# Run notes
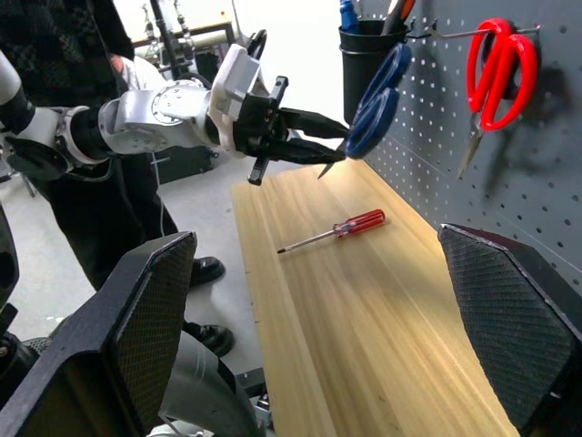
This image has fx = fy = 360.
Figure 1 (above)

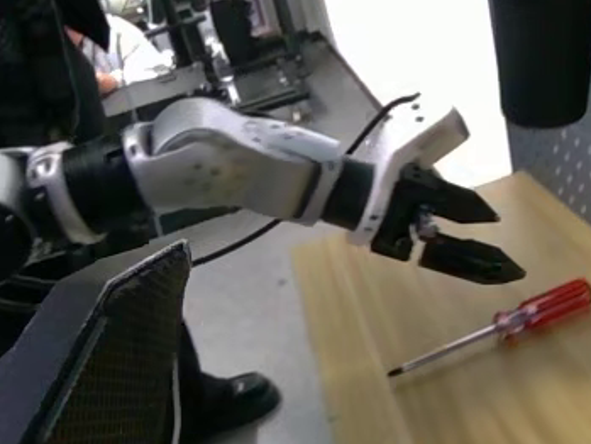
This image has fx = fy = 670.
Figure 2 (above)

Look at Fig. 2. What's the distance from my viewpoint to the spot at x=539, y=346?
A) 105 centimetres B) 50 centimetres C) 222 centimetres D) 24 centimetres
B
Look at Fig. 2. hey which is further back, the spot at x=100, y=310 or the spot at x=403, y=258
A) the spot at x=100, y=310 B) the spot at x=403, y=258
B
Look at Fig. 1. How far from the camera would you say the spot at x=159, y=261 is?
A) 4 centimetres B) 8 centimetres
B
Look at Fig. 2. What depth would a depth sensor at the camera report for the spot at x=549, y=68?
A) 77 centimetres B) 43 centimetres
B
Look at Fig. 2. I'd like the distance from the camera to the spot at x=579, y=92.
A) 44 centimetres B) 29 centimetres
A
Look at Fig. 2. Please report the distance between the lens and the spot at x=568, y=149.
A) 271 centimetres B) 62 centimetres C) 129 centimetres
B
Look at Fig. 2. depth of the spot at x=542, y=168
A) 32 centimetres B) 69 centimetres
B
